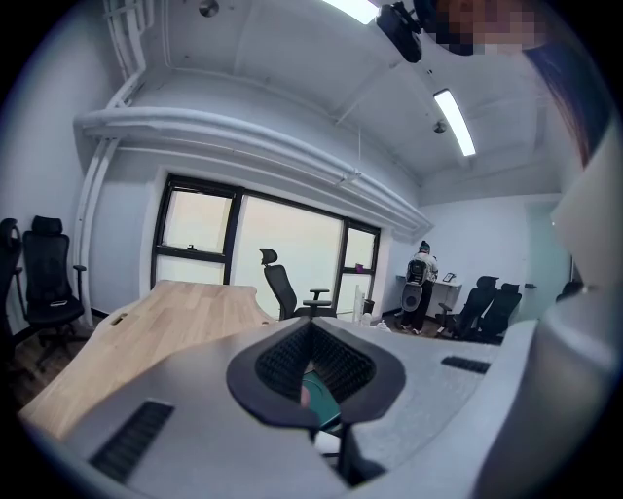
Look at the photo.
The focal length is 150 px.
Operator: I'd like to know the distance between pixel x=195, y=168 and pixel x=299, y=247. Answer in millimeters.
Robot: 1618
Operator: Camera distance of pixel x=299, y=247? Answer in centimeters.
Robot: 210.9
